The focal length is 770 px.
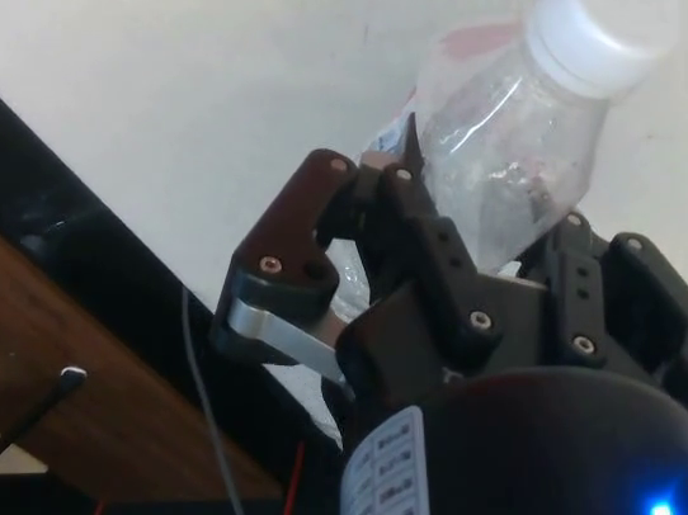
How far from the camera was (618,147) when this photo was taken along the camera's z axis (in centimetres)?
54.4

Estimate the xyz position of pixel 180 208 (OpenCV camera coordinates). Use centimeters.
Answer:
(-14.3, -4.3, 68.4)

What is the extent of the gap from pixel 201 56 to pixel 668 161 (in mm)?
339

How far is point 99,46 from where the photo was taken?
0.56 metres

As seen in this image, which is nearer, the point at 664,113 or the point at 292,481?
the point at 664,113

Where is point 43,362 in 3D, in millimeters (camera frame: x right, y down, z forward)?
(-392, 137, 1030)

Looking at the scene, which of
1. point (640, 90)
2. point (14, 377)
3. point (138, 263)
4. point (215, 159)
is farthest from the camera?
point (14, 377)

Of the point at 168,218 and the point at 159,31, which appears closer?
the point at 159,31

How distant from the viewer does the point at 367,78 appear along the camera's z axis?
538 mm

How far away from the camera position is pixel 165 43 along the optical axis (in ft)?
1.80

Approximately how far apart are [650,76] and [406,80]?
0.16 m

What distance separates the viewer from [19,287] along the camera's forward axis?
898 millimetres

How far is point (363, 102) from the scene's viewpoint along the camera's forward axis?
555 mm

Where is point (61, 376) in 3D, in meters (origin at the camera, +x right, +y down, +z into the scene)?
(-0.374, 0.158, 1.042)

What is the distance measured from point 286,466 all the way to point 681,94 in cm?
92.6

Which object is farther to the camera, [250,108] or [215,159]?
[215,159]

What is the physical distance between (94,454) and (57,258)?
0.50 meters

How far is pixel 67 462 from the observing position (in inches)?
50.50

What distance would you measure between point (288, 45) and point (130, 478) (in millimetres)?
967

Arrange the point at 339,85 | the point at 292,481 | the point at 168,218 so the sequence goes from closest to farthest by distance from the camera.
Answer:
the point at 339,85, the point at 168,218, the point at 292,481

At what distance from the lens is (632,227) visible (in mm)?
599

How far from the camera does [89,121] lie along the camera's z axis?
0.62 meters

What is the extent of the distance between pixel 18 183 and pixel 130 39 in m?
0.29
